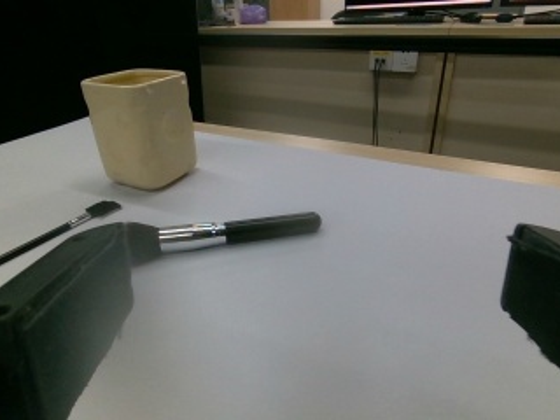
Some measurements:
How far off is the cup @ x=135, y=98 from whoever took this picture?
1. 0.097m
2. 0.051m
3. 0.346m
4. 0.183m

3.

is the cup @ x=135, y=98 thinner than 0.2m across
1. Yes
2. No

1.

